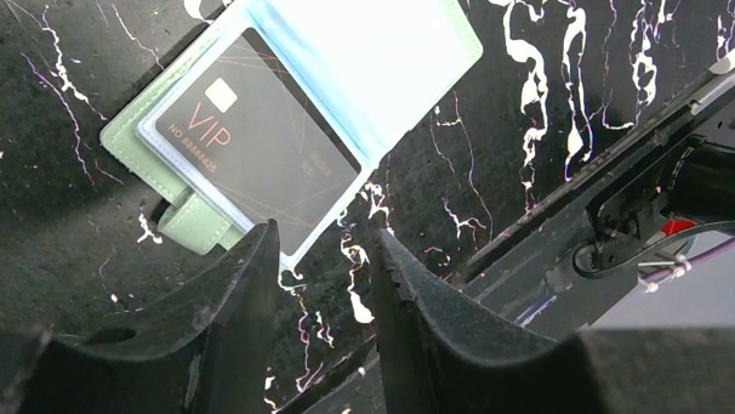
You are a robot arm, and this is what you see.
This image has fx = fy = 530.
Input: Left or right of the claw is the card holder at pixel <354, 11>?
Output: right
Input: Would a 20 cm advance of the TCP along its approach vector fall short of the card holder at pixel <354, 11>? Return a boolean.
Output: false
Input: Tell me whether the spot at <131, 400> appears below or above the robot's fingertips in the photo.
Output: below
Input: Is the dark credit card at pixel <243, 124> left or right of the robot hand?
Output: left
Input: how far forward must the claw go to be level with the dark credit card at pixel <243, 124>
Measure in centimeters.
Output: approx. 6.5 cm
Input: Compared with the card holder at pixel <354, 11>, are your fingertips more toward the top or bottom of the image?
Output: bottom
